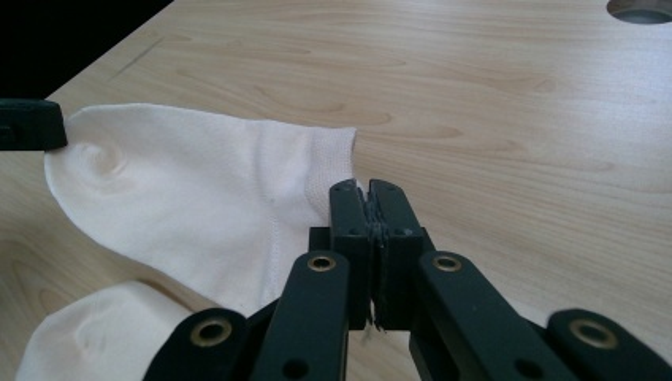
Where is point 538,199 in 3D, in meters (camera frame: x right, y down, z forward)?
(0.109, 0.004, 0.183)

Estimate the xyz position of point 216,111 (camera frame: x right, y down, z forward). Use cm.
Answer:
(-10.6, -7.1, 30.8)

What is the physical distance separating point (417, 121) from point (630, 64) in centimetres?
13.6

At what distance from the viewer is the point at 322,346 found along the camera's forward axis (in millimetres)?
52

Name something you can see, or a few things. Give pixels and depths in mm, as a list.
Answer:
- sock [197,191]: 160 mm

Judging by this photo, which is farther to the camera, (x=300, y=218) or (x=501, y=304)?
(x=300, y=218)

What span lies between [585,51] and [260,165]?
23.8 centimetres

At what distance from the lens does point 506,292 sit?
0.160 metres

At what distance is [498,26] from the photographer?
276 millimetres

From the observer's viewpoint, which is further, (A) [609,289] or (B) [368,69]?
(B) [368,69]

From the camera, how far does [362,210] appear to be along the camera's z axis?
9.2 centimetres

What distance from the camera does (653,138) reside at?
0.185 metres

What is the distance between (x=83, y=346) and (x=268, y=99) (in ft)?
0.713

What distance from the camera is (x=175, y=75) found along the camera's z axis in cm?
36.8

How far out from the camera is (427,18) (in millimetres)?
308

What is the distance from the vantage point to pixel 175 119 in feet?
0.552

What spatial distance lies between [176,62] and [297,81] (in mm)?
172

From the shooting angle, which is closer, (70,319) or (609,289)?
(609,289)
